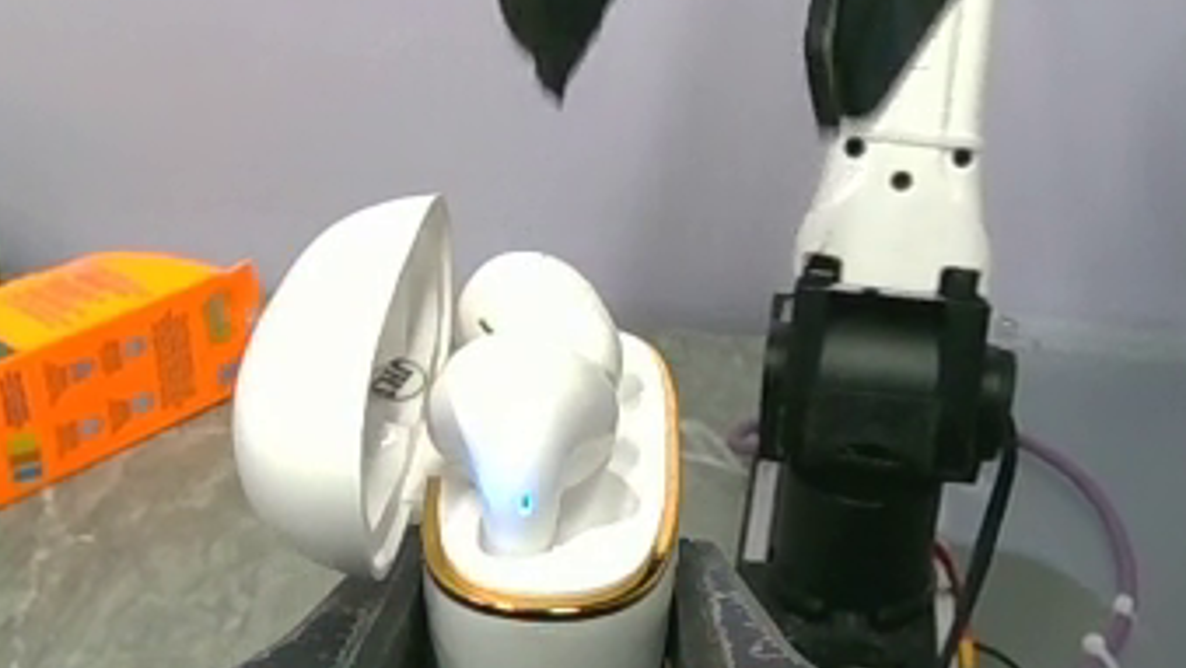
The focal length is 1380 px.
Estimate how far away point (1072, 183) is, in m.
0.758
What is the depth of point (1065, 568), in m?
0.584
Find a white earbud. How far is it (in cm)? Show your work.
Position in the image: (526, 288)
Opposite edges: (466, 286), (614, 329)
Size in pixels = sqrt((614 - 466)^2 + (329 - 286)^2) = 154 px
Physical size: about 1.6 cm
Depth = focal length * physical size / size in pixels = 1380 * 1.6 / 154 = 14.3 cm
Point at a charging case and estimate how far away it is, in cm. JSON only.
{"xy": [547, 638], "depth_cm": 11.2}
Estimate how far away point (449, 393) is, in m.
0.119
